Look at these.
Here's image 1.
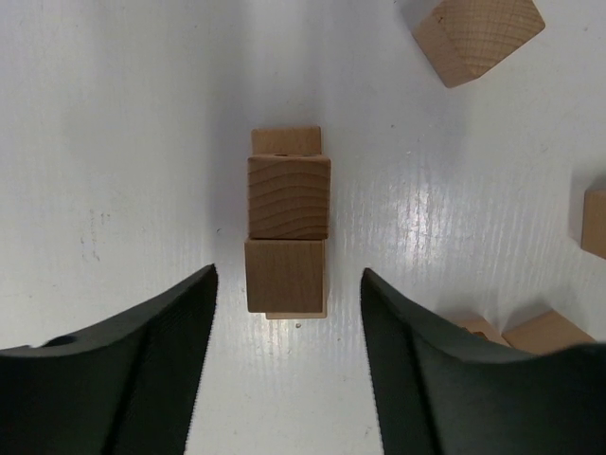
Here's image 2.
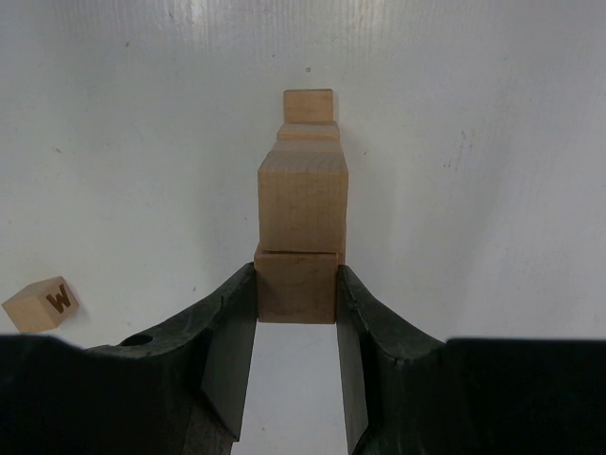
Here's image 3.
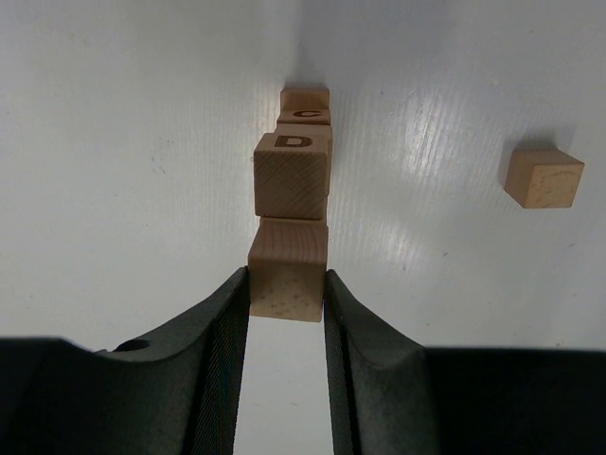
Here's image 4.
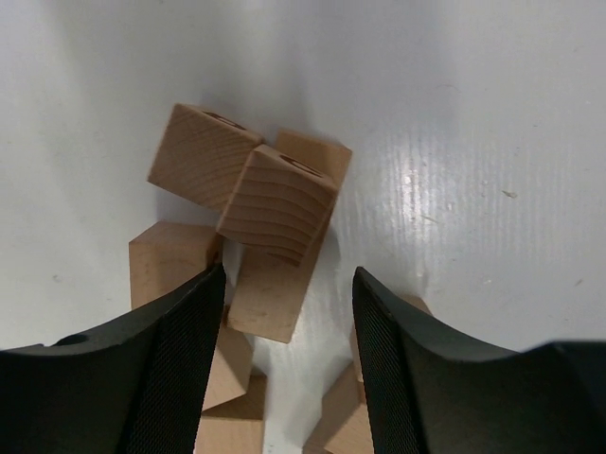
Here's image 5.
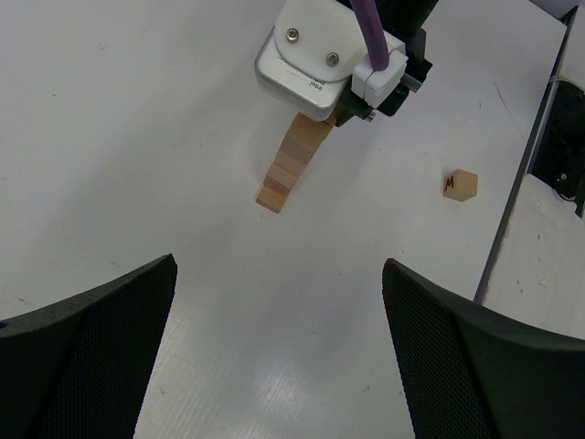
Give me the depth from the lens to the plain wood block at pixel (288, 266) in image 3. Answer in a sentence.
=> The distance between the lens and the plain wood block at pixel (288, 266) in image 3 is 140 mm.
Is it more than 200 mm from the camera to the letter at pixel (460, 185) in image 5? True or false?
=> True
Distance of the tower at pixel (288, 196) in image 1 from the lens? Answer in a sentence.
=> From the lens, the tower at pixel (288, 196) in image 1 is about 134 mm away.
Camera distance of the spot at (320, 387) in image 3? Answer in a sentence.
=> The depth of the spot at (320, 387) in image 3 is 369 mm.
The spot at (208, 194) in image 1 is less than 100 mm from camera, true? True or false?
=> False
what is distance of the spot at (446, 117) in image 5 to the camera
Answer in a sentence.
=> Measured from the camera, the spot at (446, 117) in image 5 is 514 mm away.
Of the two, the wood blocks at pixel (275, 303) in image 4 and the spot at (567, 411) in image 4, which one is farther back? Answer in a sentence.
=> Comparing the wood blocks at pixel (275, 303) in image 4 with the spot at (567, 411) in image 4, the object at greater depth is the wood blocks at pixel (275, 303) in image 4.
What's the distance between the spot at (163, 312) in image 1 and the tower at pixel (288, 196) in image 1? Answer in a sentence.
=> Going straight from the spot at (163, 312) in image 1 to the tower at pixel (288, 196) in image 1 covers 60 mm.
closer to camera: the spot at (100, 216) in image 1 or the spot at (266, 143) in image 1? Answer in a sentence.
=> Between the spot at (100, 216) in image 1 and the spot at (266, 143) in image 1, the one closer to the camera is the spot at (266, 143) in image 1.
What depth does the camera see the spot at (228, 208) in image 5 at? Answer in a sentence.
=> The estimated depth of the spot at (228, 208) in image 5 from the camera is 408 mm.
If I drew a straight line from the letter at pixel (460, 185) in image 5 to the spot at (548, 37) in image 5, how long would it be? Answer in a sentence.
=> The real-world distance between the letter at pixel (460, 185) in image 5 and the spot at (548, 37) in image 5 is approximately 388 mm.
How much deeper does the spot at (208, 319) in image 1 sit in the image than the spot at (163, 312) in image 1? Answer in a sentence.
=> How much farther the spot at (208, 319) in image 1 is than the spot at (163, 312) in image 1 from the camera: 42 mm.
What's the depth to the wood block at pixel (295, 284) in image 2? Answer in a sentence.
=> The distance from the camera to the wood block at pixel (295, 284) in image 2 is 137 mm.
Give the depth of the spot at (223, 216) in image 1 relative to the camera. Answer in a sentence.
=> The distance from the camera to the spot at (223, 216) in image 1 is 182 mm.
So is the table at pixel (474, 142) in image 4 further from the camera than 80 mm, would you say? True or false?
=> True
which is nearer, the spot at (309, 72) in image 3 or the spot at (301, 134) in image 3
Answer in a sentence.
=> From the camera's viewpoint, the closer of the spot at (309, 72) in image 3 and the spot at (301, 134) in image 3 is the spot at (301, 134) in image 3.
